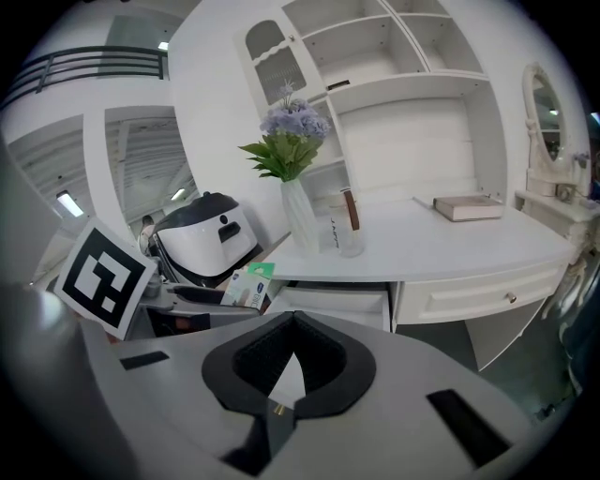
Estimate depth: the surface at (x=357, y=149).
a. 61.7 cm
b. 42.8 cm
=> a.
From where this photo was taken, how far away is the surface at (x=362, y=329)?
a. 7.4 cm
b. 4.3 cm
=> a.
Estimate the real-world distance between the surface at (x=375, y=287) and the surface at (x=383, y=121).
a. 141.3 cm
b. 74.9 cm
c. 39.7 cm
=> b.
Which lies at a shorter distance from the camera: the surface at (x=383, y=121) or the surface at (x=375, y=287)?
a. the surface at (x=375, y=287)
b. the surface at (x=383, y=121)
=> a.
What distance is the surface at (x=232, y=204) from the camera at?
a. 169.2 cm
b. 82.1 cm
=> b.
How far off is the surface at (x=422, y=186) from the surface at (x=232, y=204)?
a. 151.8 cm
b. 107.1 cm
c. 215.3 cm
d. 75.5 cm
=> b.
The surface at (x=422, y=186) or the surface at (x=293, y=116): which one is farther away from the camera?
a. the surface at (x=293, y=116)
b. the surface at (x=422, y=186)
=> b.
